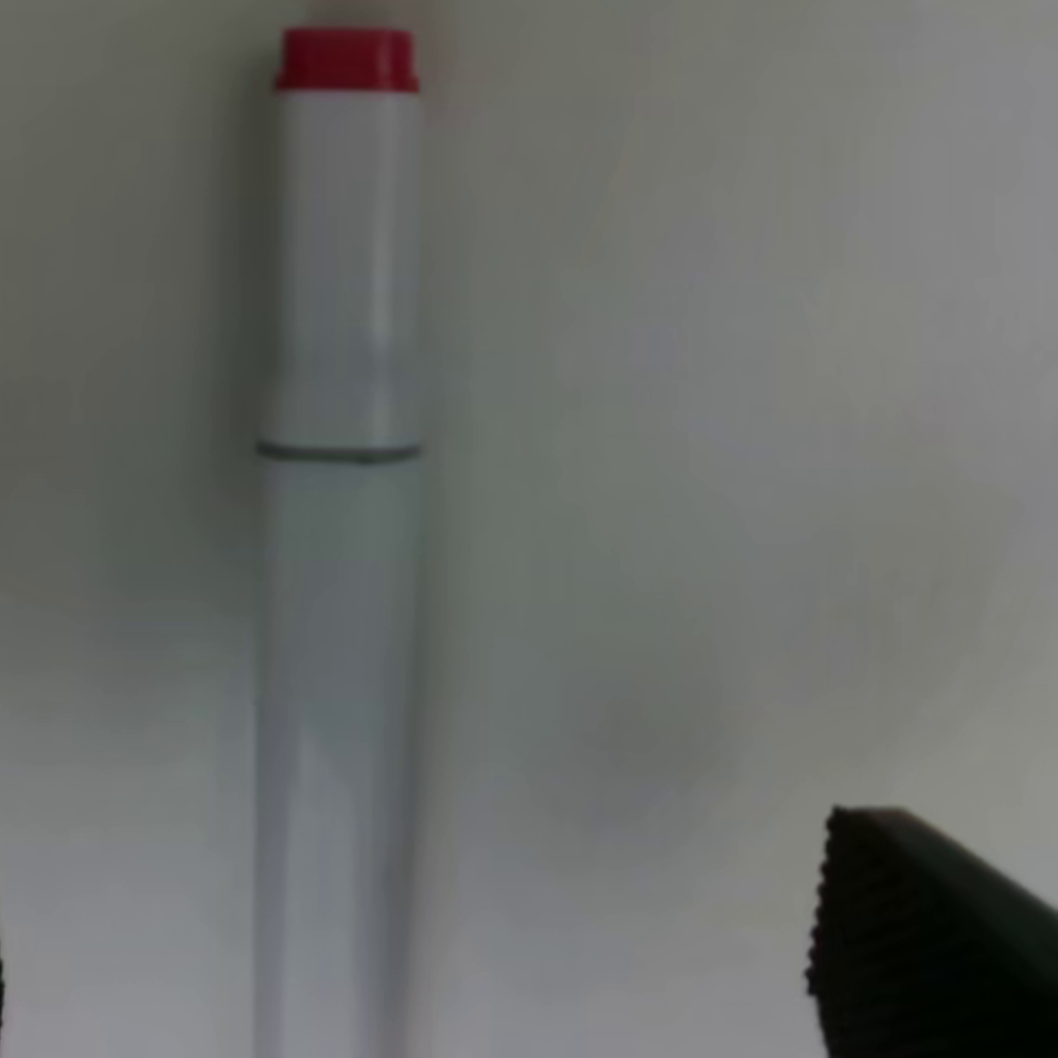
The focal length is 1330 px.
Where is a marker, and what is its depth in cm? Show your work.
Location: (342, 441)
Edges: (267, 543), (417, 543)
Size in the image = 417 - 267 = 150 px
Actual size ~ 1.5 cm
Depth = focal length * actual size / size in the image = 1330 * 1.5 / 150 = 13.3 cm
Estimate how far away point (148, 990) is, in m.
0.150
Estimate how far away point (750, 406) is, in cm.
12.7
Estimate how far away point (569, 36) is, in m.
0.120
